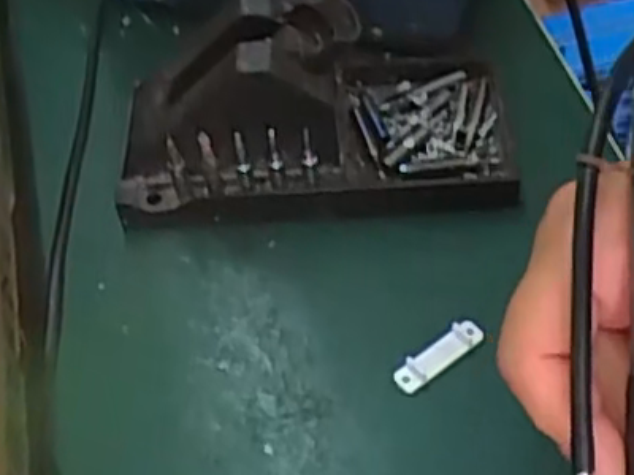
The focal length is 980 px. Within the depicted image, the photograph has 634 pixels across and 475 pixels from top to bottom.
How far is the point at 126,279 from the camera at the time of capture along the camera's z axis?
38.7 cm

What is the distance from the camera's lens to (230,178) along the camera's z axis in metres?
0.392

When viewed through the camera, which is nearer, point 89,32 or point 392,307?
point 392,307

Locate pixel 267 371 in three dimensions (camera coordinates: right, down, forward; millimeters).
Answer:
(-18, 48, 356)

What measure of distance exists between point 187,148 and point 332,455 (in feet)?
0.417

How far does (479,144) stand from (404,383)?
0.381ft

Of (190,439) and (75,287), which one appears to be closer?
(190,439)

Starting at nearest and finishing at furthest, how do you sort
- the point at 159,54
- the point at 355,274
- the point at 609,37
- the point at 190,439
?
the point at 190,439
the point at 355,274
the point at 159,54
the point at 609,37

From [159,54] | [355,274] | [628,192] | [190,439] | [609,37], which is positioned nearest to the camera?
[628,192]

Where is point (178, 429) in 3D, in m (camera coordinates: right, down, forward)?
(-0.048, 0.067, 0.344)

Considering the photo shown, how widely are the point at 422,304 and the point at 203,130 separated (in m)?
0.105

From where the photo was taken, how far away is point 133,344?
0.367 m

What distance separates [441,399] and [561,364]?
4.89 inches

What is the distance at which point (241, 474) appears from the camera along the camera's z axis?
13.09 inches

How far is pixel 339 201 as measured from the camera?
15.40 inches

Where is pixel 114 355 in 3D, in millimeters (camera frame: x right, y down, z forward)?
(-74, 43, 363)

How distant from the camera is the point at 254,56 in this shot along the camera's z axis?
1.172 feet

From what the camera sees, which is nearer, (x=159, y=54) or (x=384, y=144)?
(x=384, y=144)

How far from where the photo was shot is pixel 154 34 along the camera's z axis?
1.581ft

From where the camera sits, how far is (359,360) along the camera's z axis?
0.354 m

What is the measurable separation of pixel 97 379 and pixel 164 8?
20.4 cm

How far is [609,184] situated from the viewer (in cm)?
22.5

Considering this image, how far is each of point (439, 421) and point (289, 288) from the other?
80mm
